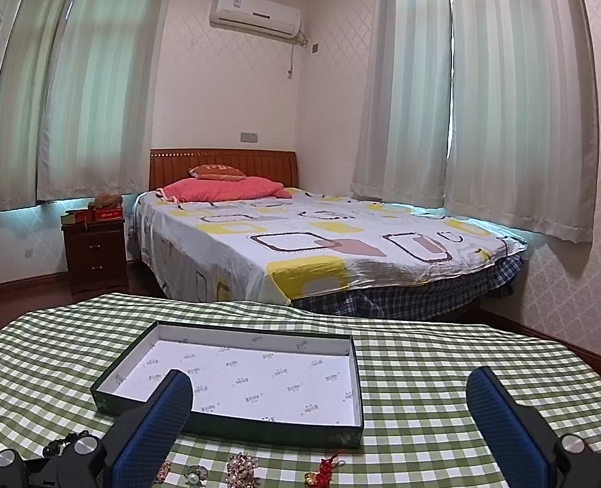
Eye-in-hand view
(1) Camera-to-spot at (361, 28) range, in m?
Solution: 2.32 m
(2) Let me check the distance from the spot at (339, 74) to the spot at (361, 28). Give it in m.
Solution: 0.45 m
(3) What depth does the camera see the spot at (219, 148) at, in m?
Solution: 2.78 m
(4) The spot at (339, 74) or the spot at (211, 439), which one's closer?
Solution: the spot at (211, 439)
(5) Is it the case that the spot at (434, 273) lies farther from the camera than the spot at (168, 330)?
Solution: yes
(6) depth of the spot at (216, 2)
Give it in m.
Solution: 2.32 m
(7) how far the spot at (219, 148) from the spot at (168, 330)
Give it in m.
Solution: 2.50 m
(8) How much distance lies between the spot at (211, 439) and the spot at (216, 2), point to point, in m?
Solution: 3.14 m
